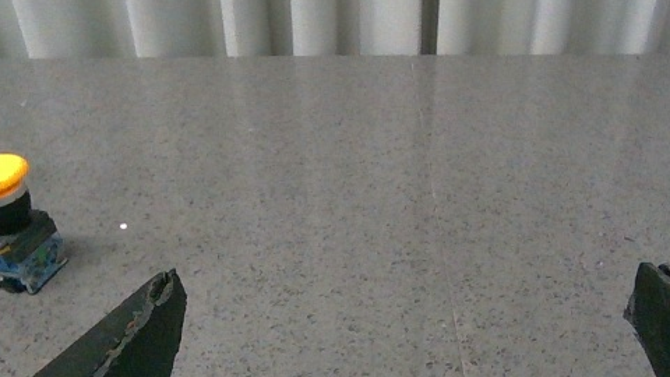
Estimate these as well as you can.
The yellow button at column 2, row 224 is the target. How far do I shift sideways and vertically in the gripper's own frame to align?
Left: 200 mm / down: 115 mm.
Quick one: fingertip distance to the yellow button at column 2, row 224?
~287 mm.
